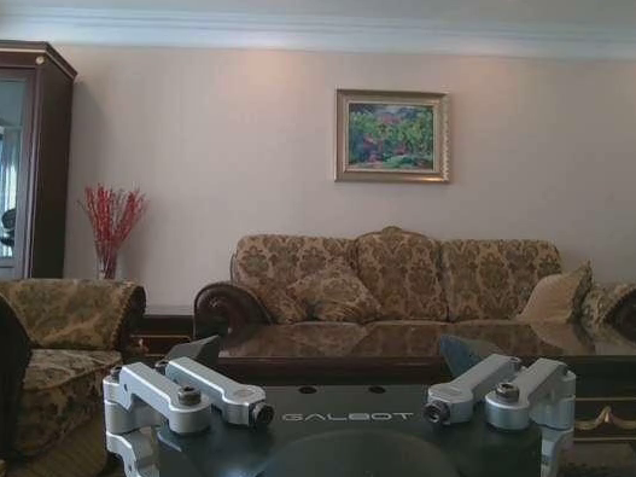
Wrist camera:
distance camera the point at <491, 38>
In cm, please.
Roughly 340 cm.
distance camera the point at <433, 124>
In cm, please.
Roughly 330 cm.
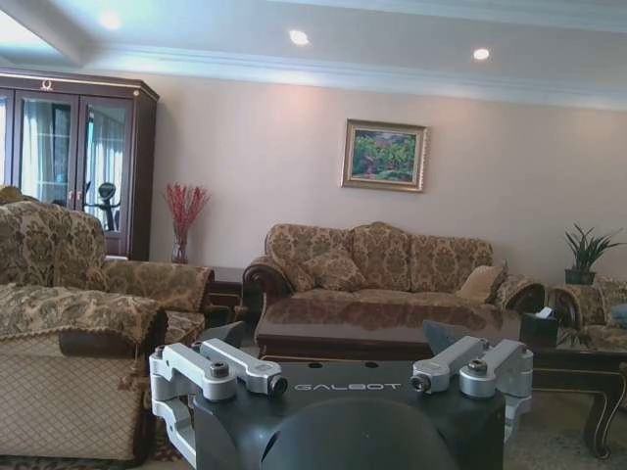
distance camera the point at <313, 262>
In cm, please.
Roughly 324 cm.
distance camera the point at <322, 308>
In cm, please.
Roughly 219 cm.
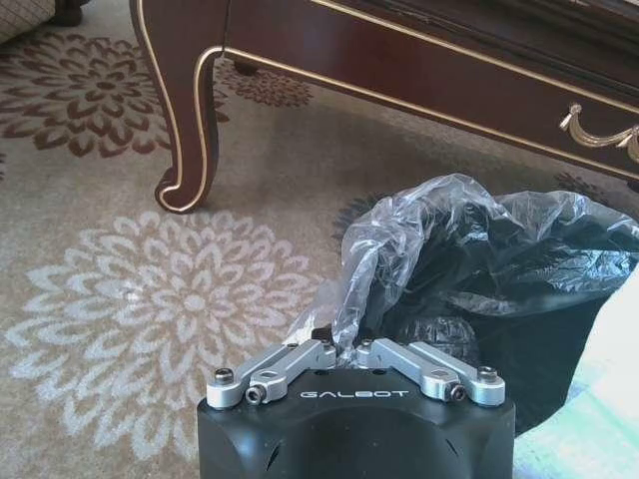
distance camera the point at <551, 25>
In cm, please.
Roughly 47 cm.
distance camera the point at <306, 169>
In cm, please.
Roughly 94 cm.
